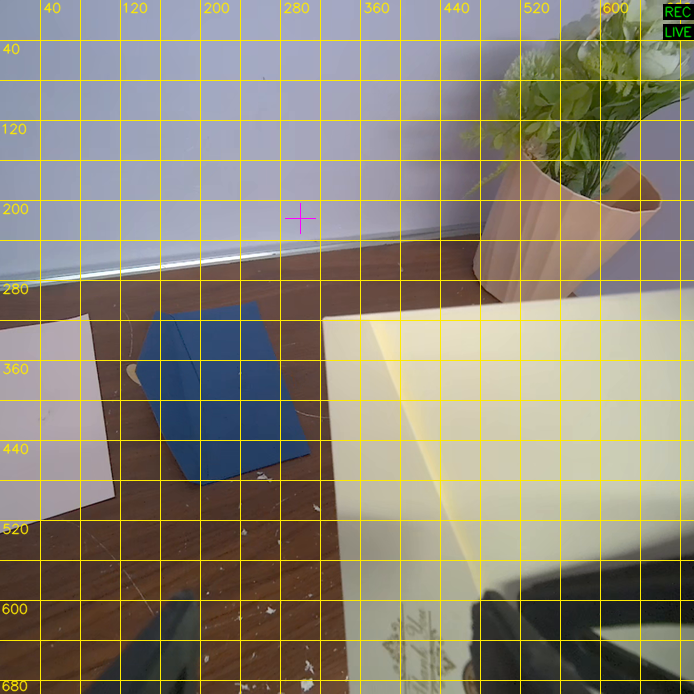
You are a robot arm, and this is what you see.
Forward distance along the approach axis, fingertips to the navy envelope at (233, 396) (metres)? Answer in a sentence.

Along the tool axis, the navy envelope at (233, 396) sits beyond the tool tip by 0.313 meters.

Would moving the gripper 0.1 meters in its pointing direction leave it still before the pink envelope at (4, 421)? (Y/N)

Y

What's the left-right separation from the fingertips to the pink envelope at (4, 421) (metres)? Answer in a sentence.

The side offset from the fingertips to the pink envelope at (4, 421) works out to 0.314 meters to the left.

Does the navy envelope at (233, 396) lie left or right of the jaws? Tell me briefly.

The navy envelope at (233, 396) lies to the gripper's left.

